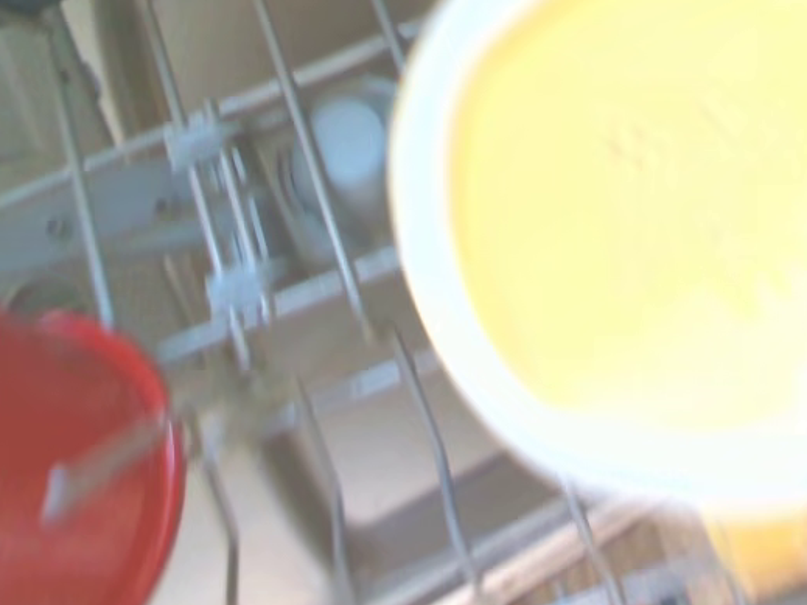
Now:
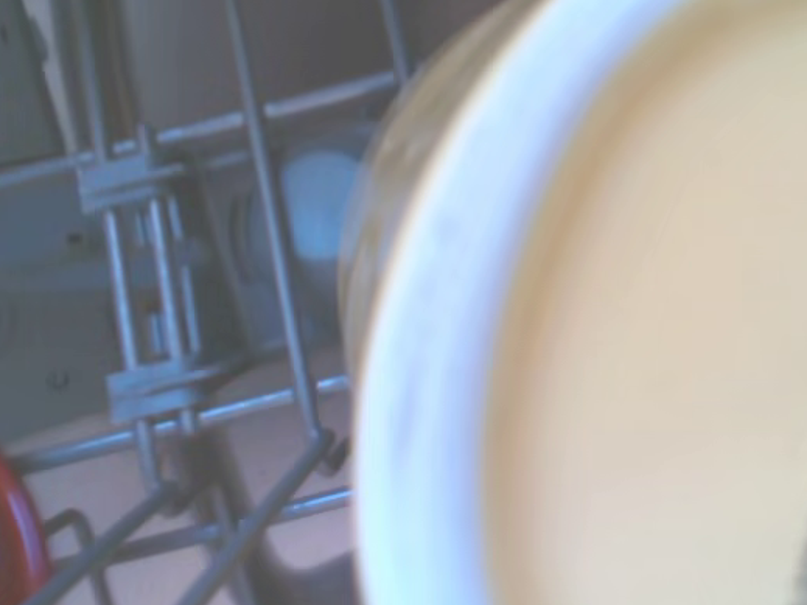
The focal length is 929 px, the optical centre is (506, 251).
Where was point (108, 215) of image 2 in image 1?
[190, 169]
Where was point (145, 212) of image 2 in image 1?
[217, 163]
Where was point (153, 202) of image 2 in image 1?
[222, 155]
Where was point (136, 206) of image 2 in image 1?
[210, 159]
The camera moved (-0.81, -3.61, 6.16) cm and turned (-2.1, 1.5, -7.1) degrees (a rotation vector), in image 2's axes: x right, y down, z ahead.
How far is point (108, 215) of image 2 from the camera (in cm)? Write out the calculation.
Same point in image 1: (190, 169)
Lens distortion: small
Without the rotation = (190, 169) rotated by (2.1, -1.5, 7.1) degrees = (176, 93)
Shift in y = 93 - 215 = -122 px
Pixels from centre = 93 - 251 = -158 px
Depth = (focal length * move down - pixels from centre * move ahead) / shift = (929 * (-3.61) - (-158) * 6.16) / (-122) = (-3353.69 - (-973.28)) / (-122) = -2380.41 / (-122) = 19.5 cm
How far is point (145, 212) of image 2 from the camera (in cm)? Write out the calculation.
Same point in image 1: (217, 163)
Lens distortion: small
Without the rotation = (217, 163) rotated by (2.1, -1.5, 7.1) degrees = (204, 91)
Shift in y = 91 - 212 = -121 px
Pixels from centre = 91 - 251 = -160 px
Depth = (focal length * move down - pixels from centre * move ahead) / shift = (929 * (-3.61) - (-160) * 6.16) / (-121) = (-3353.69 - (-985.6)) / (-121) = -2368.09 / (-121) = 19.6 cm
